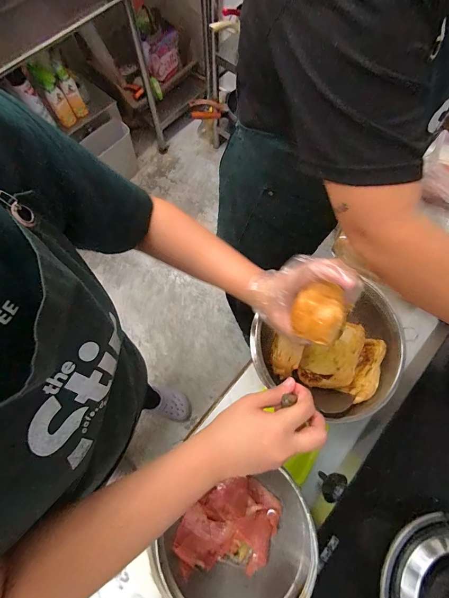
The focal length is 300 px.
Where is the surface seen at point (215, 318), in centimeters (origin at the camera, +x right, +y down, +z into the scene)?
(-4.1, 8.9, 132.7)

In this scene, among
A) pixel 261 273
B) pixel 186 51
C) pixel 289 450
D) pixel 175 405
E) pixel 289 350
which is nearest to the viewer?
pixel 289 450

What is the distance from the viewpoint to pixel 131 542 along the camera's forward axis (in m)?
0.273

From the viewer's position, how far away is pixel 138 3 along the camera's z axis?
1.255 meters

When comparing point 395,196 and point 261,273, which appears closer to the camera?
point 395,196

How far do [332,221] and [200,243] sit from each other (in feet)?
0.848

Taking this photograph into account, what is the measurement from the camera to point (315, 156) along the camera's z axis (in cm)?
45.6

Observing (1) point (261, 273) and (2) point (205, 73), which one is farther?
(2) point (205, 73)

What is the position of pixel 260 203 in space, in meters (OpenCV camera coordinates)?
(0.071, -0.189, 0.586)

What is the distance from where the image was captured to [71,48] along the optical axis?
4.458 ft

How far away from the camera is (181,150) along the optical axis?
169.5 cm

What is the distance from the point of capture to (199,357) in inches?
50.75

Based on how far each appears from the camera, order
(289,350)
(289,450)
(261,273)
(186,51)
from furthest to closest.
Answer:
(186,51) > (289,350) > (261,273) > (289,450)

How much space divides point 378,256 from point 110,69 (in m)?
1.655

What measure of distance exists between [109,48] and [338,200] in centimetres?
161.9

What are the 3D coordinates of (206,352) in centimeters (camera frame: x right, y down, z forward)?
(-7.7, 23.1, 129.2)

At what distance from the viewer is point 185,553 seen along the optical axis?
17.92 inches

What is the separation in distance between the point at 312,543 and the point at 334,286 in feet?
1.114

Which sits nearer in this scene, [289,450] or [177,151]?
[289,450]

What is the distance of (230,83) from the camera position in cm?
151.1

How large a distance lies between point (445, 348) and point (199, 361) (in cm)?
89.7

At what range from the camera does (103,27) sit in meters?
1.325

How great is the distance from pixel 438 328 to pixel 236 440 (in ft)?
1.763
